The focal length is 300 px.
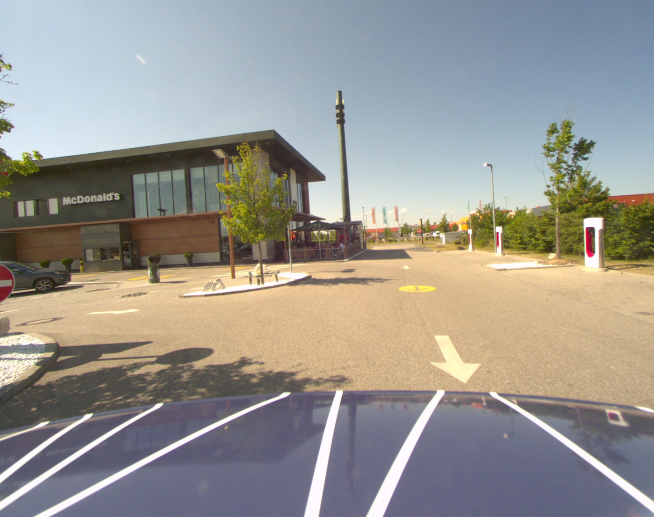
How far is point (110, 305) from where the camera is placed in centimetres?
1059

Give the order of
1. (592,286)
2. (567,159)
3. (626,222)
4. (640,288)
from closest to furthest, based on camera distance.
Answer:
(640,288), (592,286), (626,222), (567,159)

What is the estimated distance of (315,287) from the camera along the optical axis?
10.4 metres

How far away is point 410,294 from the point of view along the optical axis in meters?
8.56

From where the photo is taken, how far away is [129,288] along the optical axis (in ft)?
47.8

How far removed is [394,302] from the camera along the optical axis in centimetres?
762

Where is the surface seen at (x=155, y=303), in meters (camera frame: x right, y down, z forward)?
(-5.56, 1.43, 10.14)

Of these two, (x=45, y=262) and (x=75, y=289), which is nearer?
(x=75, y=289)

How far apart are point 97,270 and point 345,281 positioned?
2314 centimetres

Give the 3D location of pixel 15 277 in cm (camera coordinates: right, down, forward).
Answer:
(-1424, 84, 1450)

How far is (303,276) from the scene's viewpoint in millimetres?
13341

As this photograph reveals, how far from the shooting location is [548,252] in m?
18.1

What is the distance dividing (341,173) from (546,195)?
86.9 feet

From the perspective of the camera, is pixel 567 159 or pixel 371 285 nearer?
pixel 371 285

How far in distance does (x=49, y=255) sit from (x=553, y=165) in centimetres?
3714

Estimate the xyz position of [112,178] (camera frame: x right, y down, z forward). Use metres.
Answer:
(-17.60, -6.65, 25.28)

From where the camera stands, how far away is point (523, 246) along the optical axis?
20956mm

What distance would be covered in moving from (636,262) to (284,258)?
68.2 feet

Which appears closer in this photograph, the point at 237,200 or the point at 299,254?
the point at 237,200

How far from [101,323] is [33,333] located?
1.20 meters

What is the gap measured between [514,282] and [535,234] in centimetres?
1116

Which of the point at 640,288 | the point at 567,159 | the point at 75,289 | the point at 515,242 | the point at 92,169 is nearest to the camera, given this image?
the point at 640,288

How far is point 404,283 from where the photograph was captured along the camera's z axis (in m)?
10.4
